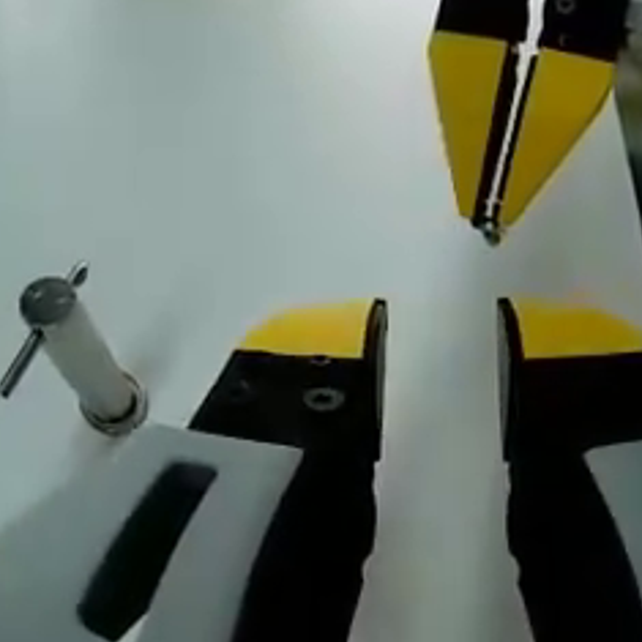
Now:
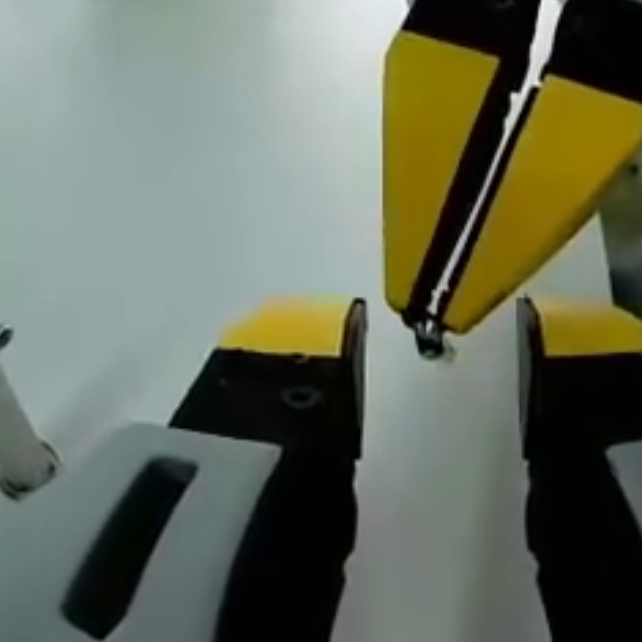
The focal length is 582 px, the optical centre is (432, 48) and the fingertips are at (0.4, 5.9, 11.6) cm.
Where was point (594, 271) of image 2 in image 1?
[614, 162]
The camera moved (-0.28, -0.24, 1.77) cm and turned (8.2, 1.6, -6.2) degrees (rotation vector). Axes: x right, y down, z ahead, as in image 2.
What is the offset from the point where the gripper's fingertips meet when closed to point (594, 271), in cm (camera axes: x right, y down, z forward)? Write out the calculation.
Same point in image 1: (614, 162)
Lens distortion: too large to triangulate
Depth ≈ 29.2 cm
Right of the camera ≈ 8.8 cm
Down from the camera ≈ 12.2 cm
From the fingertips = (right, down, depth) - fingertips = (8.8, 12.2, 29.2) - (0.4, 5.9, 11.6) = (8.4, 6.3, 17.6) cm
Between the fingers? no
